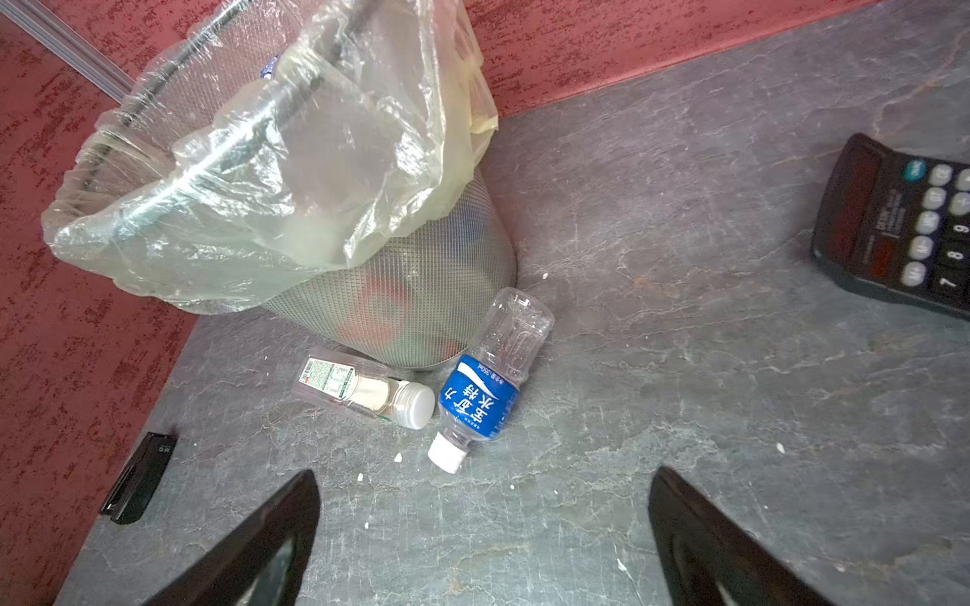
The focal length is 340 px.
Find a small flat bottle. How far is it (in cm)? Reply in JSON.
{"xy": [361, 388], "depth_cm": 34.4}
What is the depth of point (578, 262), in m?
0.37
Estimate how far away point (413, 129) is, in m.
0.16
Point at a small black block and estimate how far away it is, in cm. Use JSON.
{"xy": [138, 477], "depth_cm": 46.4}
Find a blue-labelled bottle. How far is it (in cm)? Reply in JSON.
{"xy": [480, 388], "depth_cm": 28.8}
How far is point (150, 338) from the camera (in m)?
0.63
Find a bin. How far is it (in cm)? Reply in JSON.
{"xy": [419, 293], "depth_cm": 27.7}
